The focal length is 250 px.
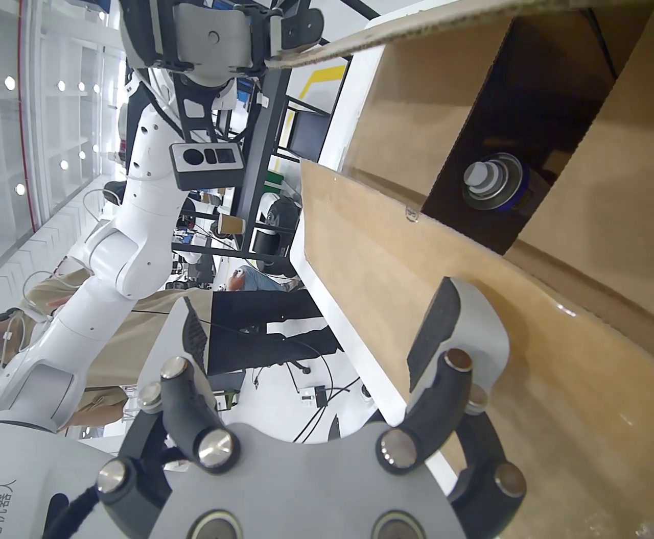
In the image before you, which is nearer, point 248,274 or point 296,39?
point 296,39

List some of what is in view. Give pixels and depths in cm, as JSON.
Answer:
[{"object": "white cap", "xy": [493, 181], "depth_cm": 16.6}]

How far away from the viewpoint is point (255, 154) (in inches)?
31.73

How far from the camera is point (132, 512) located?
0.054m

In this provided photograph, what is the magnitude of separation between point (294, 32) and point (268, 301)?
0.934m

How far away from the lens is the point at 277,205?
55.76 inches

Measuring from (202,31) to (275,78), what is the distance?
0.636 metres

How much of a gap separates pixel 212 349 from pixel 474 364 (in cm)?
93.6

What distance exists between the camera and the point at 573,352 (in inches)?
2.83

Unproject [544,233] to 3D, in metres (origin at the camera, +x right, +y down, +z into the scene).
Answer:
(0.103, -0.018, 0.104)

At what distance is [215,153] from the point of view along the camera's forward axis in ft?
0.761

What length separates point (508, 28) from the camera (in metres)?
0.124

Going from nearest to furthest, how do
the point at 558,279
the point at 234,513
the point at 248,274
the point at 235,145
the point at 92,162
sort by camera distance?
the point at 234,513
the point at 558,279
the point at 235,145
the point at 248,274
the point at 92,162

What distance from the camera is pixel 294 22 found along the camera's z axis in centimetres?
16.4

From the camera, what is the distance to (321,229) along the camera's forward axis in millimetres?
246

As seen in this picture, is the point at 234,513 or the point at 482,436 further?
the point at 482,436

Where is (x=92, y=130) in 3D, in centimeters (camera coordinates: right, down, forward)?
(-377.8, -239.6, 382.1)

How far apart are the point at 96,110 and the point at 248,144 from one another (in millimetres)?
4912
